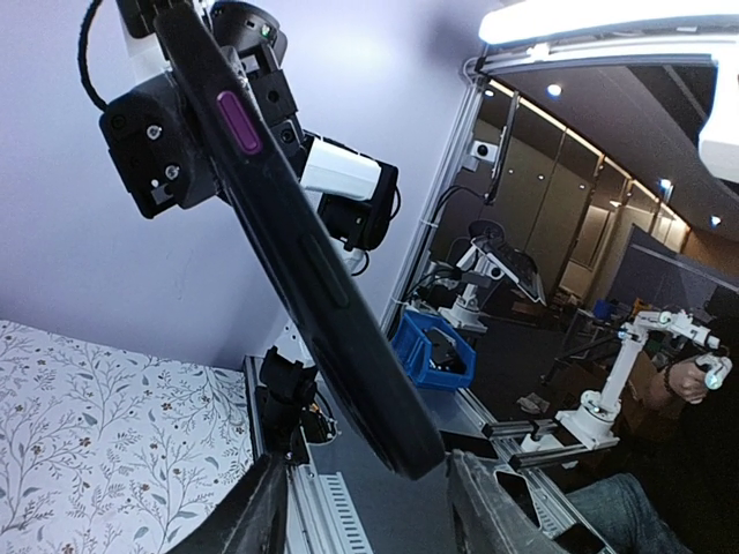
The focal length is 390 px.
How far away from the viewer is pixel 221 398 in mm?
646

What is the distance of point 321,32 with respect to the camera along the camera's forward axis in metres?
0.631

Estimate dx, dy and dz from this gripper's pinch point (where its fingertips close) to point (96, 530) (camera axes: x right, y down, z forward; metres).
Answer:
(-0.309, 0.245, 0.216)

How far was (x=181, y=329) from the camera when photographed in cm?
73.2

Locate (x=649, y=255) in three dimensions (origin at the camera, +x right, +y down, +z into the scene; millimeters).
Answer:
(2532, -144, 2891)

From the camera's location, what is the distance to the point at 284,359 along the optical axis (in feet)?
1.868

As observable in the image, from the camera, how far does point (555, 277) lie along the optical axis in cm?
438.9

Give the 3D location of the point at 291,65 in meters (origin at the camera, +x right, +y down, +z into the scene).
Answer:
(-0.134, -0.374, 0.638)

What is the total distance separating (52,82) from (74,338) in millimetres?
507

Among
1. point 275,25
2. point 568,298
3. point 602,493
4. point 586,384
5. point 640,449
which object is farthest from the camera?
point 568,298

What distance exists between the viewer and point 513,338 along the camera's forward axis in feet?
13.653

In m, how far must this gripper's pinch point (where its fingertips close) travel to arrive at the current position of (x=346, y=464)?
0.566

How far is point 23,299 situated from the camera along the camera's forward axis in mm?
592

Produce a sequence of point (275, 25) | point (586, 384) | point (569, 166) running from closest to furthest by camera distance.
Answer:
point (275, 25)
point (586, 384)
point (569, 166)

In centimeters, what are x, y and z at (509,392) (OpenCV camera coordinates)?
(113.7, 95.8, 287.4)

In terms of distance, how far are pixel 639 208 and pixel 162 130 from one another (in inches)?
219.54

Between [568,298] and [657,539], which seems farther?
[568,298]

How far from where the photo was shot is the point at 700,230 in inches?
164.46

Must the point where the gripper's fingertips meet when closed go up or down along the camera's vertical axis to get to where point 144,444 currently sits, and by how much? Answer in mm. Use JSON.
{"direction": "down", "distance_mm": 199}

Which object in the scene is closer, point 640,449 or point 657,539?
point 657,539

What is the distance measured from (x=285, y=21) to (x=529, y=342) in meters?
4.314

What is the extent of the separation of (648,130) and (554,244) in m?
1.708

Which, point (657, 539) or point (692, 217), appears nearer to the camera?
point (657, 539)

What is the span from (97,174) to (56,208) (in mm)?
111

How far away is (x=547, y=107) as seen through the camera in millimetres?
3767

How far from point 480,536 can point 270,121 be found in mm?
203

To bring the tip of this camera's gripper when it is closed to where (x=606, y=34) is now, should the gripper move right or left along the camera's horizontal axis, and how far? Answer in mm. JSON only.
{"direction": "right", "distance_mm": 321}
